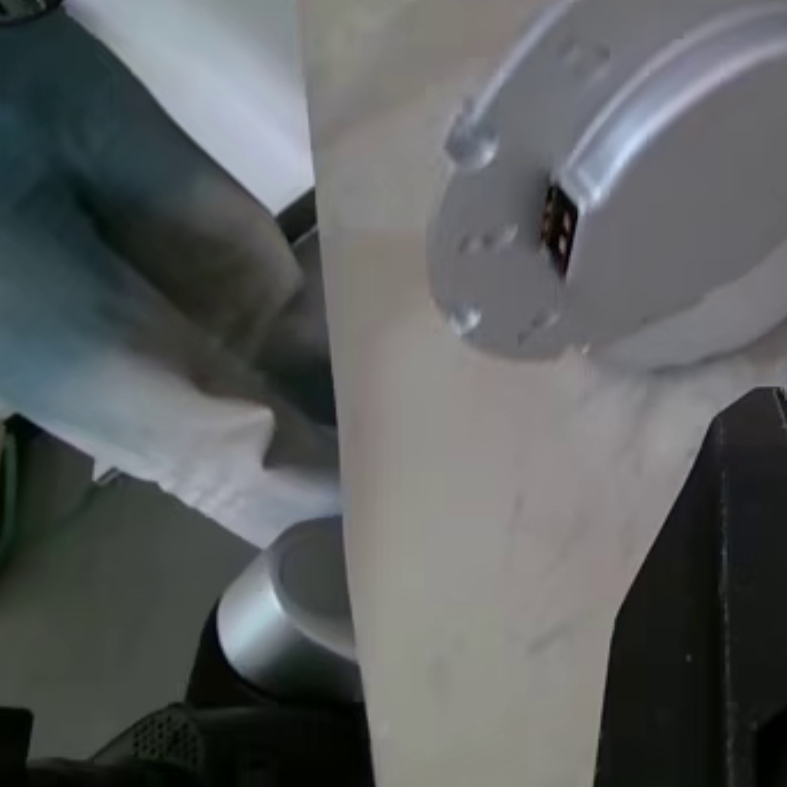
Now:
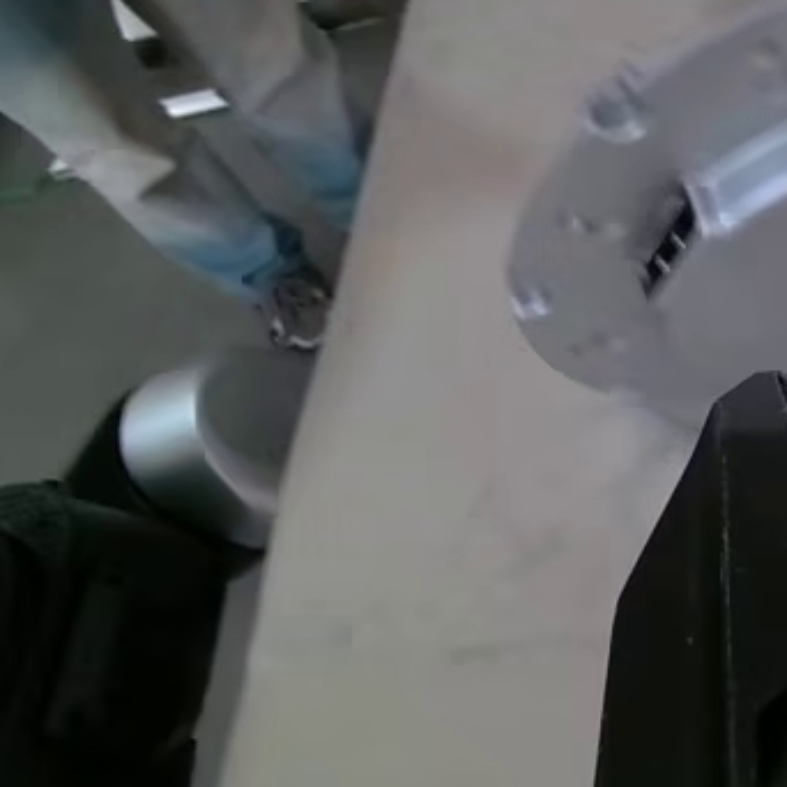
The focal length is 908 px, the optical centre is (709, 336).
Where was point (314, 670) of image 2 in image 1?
[426, 729]
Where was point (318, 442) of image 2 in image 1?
[365, 544]
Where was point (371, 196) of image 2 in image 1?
[339, 328]
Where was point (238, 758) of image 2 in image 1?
out of view
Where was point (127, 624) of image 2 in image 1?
out of view
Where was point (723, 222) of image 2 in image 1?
moved
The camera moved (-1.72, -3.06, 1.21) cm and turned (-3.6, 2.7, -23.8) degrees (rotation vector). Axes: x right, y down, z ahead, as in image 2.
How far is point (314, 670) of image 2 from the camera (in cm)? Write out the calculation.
Same point in image 1: (426, 729)
Lens distortion: small
Corrected for the turn = (426, 729) rotated by (3.6, -2.7, 23.8) degrees = (262, 517)
Shift in y = 517 - 670 = -153 px
Pixels from centre = 517 - 336 = 181 px
Depth = (focal length * move down - pixels from centre * move ahead) / shift = (908 * (-3.06) - 181 * 1.21) / (-153) = (-2778.48 - 219.01) / (-153) = -2997.49 / (-153) = 19.6 cm
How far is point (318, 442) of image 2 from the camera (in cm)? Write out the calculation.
Same point in image 1: (365, 544)
Lens distortion: small
Corrected for the turn = (365, 544) rotated by (3.6, -2.7, 23.8) degrees = (275, 323)
Shift in y = 323 - 442 = -119 px
Pixels from centre = 323 - 336 = -13 px
Depth = (focal length * move down - pixels from centre * move ahead) / shift = (908 * (-3.06) - (-13) * 1.21) / (-119) = (-2778.48 - (-15.73)) / (-119) = -2762.75 / (-119) = 23.2 cm
